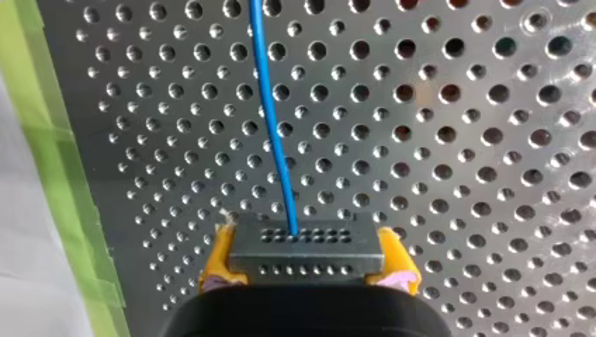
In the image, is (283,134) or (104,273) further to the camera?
(104,273)

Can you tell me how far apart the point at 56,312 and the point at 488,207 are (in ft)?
1.200

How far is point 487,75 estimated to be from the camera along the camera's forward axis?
0.605 feet

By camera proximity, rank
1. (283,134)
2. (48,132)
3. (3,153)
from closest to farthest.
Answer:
1. (283,134)
2. (48,132)
3. (3,153)

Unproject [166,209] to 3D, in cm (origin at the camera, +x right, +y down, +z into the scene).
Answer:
(-8.6, 1.9, 27.5)

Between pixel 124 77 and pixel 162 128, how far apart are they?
0.033m

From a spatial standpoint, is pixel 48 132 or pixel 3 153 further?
pixel 3 153

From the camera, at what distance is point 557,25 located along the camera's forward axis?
169 millimetres

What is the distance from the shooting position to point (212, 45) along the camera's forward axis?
211 millimetres

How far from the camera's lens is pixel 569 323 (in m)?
0.235

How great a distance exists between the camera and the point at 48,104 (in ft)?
0.848

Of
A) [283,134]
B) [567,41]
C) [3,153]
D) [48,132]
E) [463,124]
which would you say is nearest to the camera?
[567,41]

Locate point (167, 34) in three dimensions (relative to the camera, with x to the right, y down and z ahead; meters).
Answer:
(-0.067, -0.074, 0.215)

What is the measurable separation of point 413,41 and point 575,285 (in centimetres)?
15.5

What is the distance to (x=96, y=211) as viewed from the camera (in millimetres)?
294

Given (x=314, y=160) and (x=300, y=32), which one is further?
(x=314, y=160)

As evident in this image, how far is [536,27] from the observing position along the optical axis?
0.171 m

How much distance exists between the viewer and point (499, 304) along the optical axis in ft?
0.799

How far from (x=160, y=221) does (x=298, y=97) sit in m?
0.134

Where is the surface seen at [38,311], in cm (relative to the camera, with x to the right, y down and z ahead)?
(-23.9, 12.0, 38.9)

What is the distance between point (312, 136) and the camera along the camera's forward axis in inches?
8.71

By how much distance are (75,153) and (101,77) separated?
6.2 centimetres
